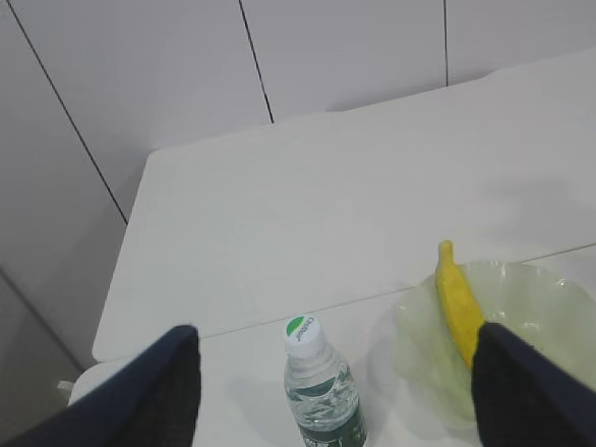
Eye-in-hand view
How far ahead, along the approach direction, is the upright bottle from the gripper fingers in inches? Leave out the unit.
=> 9.0
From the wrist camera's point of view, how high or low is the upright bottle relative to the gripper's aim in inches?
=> down 7.8
